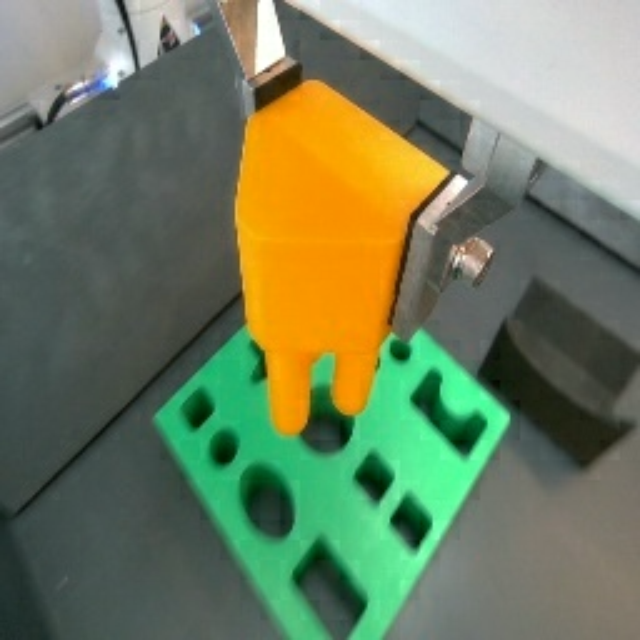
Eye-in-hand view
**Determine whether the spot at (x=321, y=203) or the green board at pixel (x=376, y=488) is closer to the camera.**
Pretty sure it's the spot at (x=321, y=203).

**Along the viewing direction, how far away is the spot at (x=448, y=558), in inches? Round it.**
The depth is 13 in.

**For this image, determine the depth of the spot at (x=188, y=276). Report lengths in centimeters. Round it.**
Looks like 43 cm.

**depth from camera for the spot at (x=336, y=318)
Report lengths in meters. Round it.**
About 0.13 m.

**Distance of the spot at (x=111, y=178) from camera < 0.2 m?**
Nope

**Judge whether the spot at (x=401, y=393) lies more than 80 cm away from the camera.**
Nope

